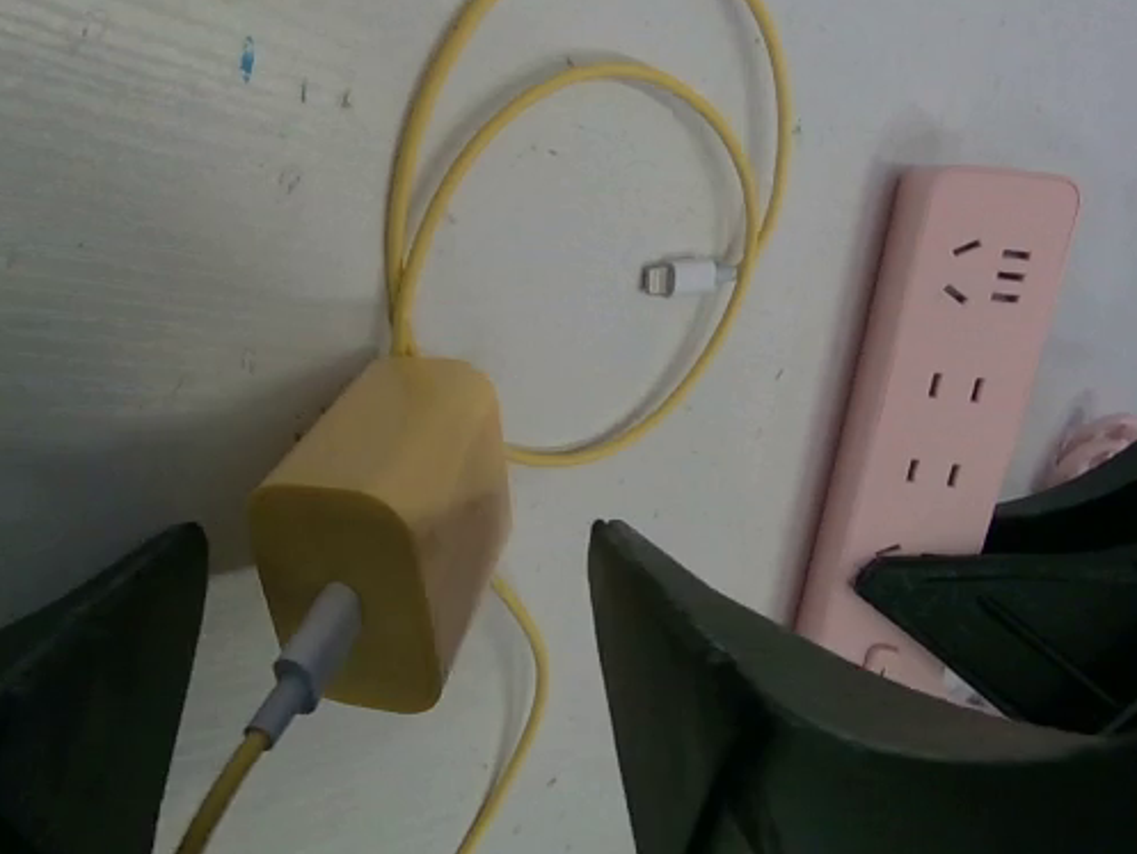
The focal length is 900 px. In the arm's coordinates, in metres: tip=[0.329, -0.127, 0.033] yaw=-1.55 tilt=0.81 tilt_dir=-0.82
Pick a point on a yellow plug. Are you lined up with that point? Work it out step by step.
Yellow plug: pixel (385, 504)
Spot straight below the gripper: (400, 532)
Error right in the picture ≈ -0.018 m
Error up in the picture ≈ 0.019 m
Picture right, in the arm's axes = (cos(yaw), sin(yaw)) = (cos(-1.55), sin(-1.55)) = (0.021, -1.000)
Picture up, in the arm's axes = (-sin(yaw), cos(yaw)) = (1.000, 0.021)
Move = error right × picture right + error up × picture up = -0.018 × (0.021, -1.000) + 0.019 × (1.000, 0.021) = (0.019, 0.018) m
Target = tip + move = (0.329, -0.127) + (0.019, 0.018) = (0.348, -0.109) m
Distance to move = √(0.019² + 0.018²) = 0.026 m
Lined up (within 0.02 m)? 0.026 ≥ 0.02, so no
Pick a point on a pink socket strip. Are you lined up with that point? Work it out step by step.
Pink socket strip: pixel (975, 250)
Spot straight below the gripper: (400, 532)
Error right in the picture ≈ 0.204 m
Error up in the picture ≈ 0.025 m
Picture right, in the arm's axes = (cos(yaw), sin(yaw)) = (cos(-1.55), sin(-1.55)) = (0.021, -1.000)
Picture up, in the arm's axes = (-sin(yaw), cos(yaw)) = (1.000, 0.021)
Move = error right × picture right + error up × picture up = 0.204 × (0.021, -1.000) + 0.025 × (1.000, 0.021) = (0.029, -0.203) m
Target = tip + move = (0.329, -0.127) + (0.029, -0.203) = (0.358, -0.330) m
Distance to move = √(0.029² + (-0.203)²) = 0.205 m
Lined up (within 0.02 m)? 0.205 ≥ 0.02, so no
